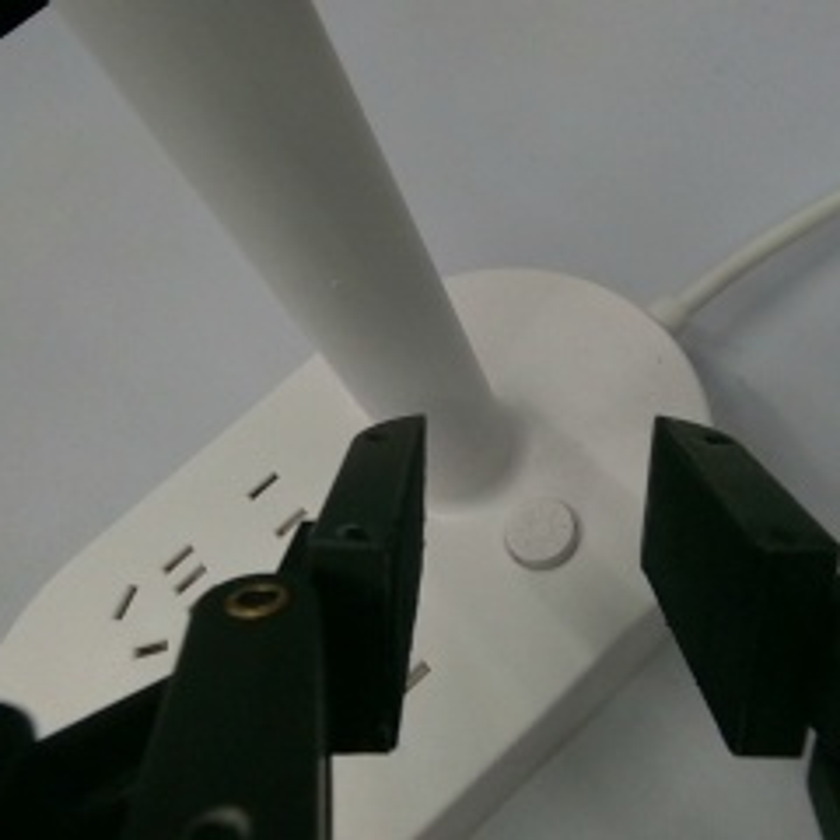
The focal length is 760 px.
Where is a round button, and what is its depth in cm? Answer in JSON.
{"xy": [537, 530], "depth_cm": 14.4}
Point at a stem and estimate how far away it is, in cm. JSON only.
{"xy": [281, 194], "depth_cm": 8.6}
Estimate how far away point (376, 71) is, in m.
0.282
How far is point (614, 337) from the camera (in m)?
0.163
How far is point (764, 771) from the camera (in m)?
0.143
